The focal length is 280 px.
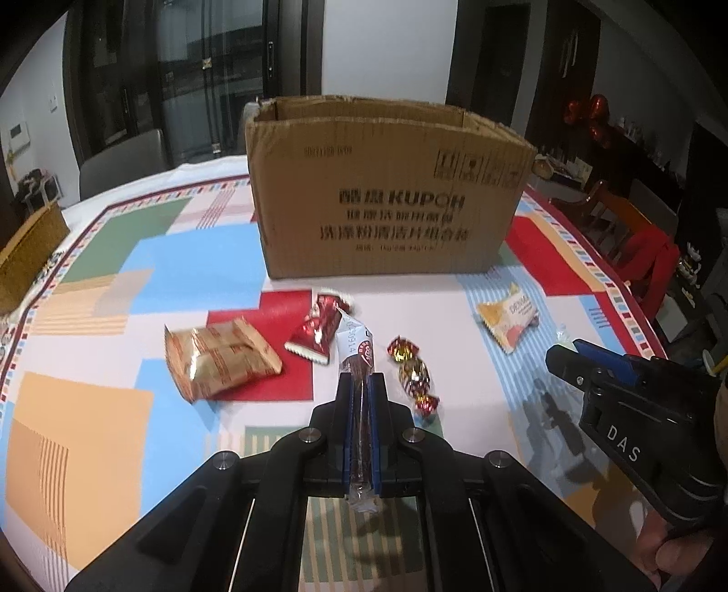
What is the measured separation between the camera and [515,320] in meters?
0.211

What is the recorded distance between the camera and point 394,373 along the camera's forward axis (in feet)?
0.663

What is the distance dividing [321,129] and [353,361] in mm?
146

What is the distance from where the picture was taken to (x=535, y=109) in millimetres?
1552

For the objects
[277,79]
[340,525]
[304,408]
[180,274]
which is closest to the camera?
[340,525]

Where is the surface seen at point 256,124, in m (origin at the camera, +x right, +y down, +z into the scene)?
(-0.069, -0.123, 0.147)

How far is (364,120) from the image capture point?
15.4 cm

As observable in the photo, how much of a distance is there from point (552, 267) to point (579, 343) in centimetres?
20.8

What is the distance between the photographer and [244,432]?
164mm

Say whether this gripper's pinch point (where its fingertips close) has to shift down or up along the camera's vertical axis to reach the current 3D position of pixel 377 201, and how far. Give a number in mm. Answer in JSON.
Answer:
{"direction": "up", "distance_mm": 118}

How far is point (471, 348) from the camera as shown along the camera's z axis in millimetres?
219

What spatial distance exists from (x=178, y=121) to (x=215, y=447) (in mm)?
1672

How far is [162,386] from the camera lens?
0.177m

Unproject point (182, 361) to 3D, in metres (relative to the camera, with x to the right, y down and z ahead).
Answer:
(-0.117, 0.034, 0.155)

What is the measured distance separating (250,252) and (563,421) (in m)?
0.347

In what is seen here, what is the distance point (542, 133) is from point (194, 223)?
8.828 feet

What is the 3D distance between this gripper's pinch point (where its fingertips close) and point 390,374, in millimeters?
75

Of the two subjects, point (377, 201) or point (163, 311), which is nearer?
point (377, 201)

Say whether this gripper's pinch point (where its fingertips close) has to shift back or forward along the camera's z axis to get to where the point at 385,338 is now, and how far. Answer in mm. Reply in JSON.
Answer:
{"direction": "forward", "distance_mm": 91}

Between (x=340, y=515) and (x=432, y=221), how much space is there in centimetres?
22.9

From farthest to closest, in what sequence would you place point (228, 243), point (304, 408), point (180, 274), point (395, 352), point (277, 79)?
point (277, 79), point (228, 243), point (180, 274), point (395, 352), point (304, 408)

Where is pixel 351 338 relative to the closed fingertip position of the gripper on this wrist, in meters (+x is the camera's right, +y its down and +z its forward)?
(-0.004, -0.020, 0.009)

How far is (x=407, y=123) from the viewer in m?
0.156

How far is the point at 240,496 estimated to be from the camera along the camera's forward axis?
5.3cm

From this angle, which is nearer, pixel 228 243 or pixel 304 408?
pixel 304 408

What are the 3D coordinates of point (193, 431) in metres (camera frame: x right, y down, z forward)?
(-0.118, 0.086, 0.159)

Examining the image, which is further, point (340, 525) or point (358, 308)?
point (358, 308)
